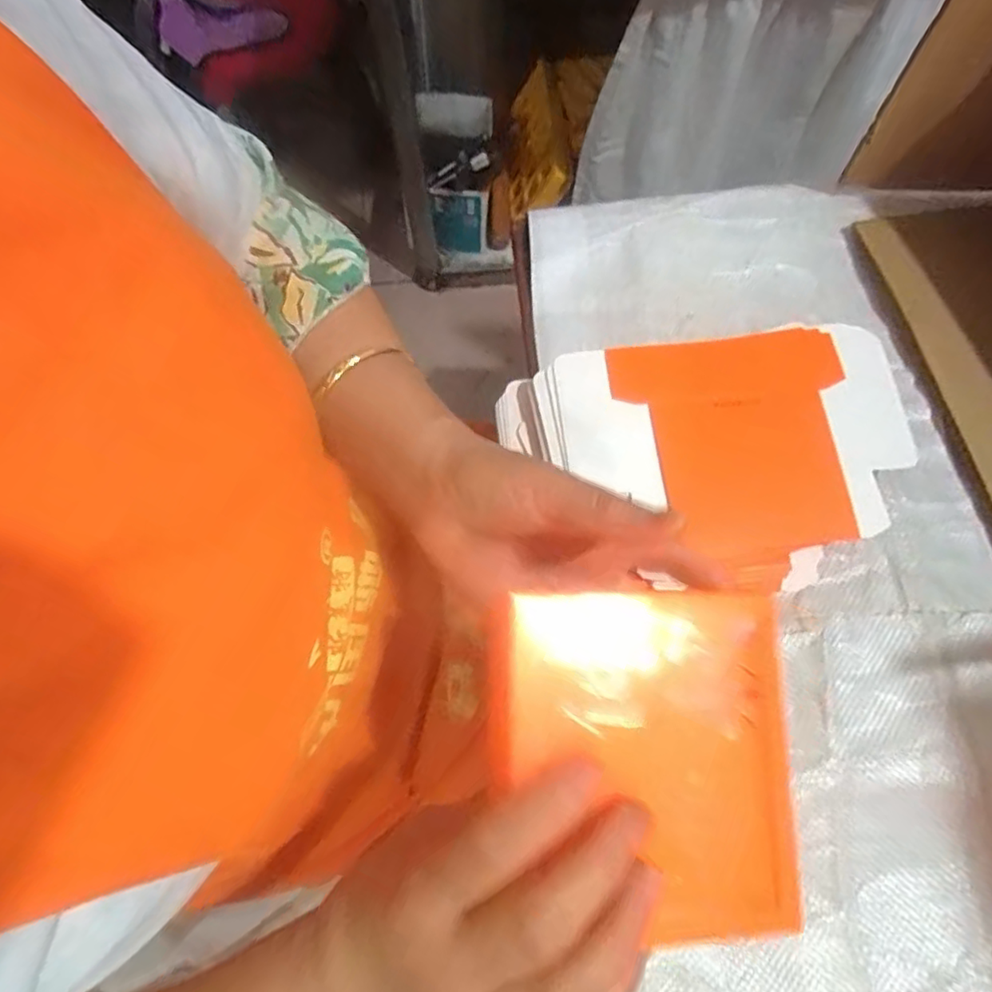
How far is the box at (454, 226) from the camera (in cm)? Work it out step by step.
Opposite edges: (458, 191), (458, 253)
True span ≈ 11.7 cm
Span in the image = 253 - 191 = 62 px
Focal length ≈ 630 px
Depth = focal length * true span / span in the image = 630 * 11.7 / 62 = 118.9 cm
